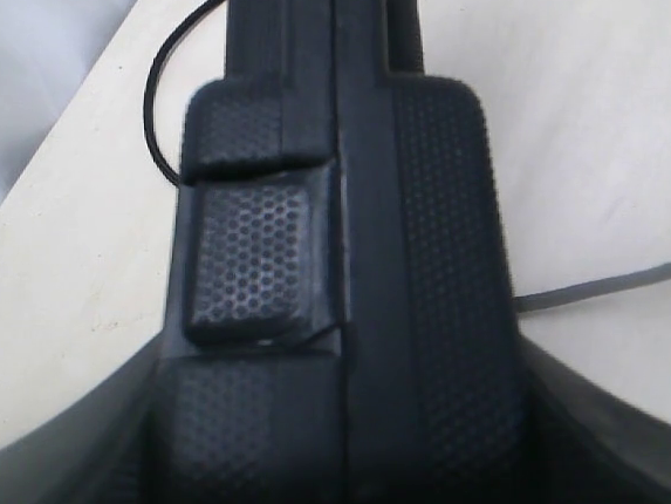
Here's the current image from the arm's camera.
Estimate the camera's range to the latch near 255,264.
100 millimetres or so.

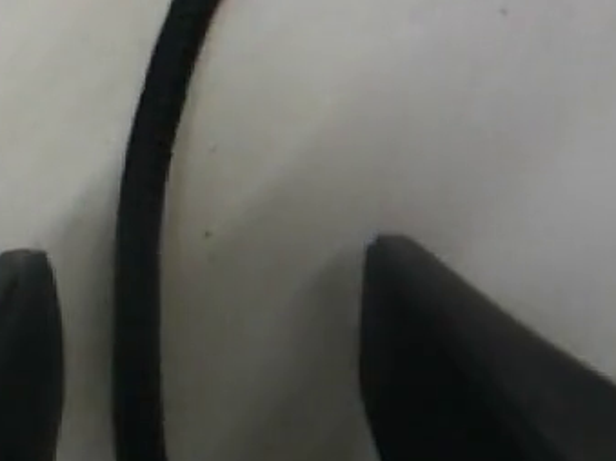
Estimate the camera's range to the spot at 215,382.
147 millimetres or so.

